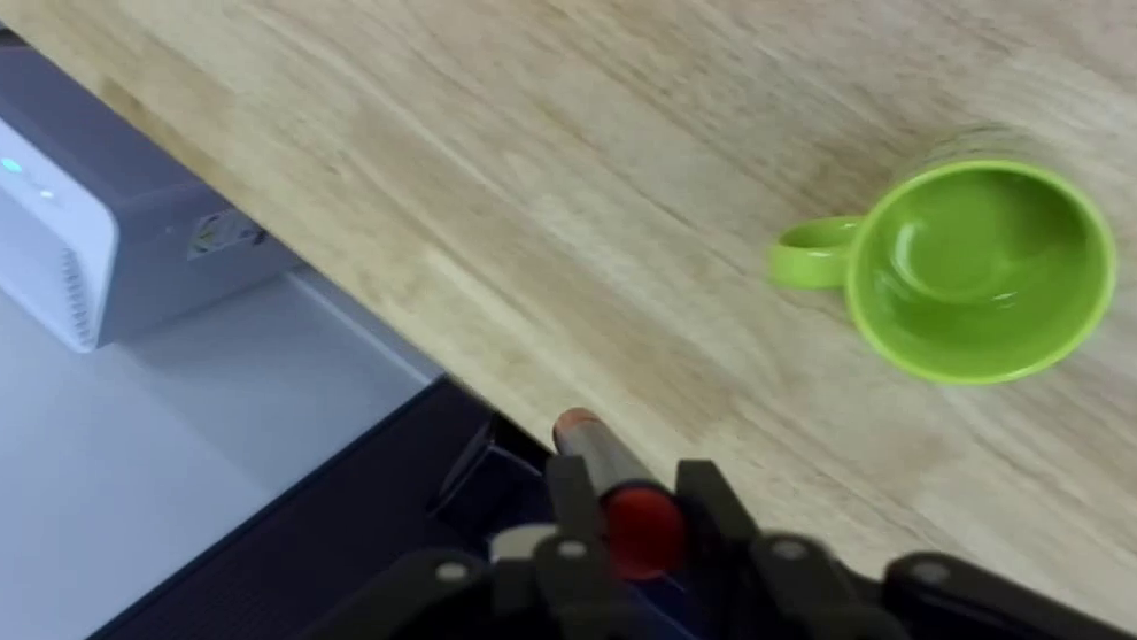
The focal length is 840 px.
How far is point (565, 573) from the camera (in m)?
0.121
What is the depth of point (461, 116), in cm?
48.0
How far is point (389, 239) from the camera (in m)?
0.540
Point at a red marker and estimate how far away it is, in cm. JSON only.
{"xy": [642, 513], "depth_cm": 15.3}
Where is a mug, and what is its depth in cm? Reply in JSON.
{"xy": [973, 265], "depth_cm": 38.4}
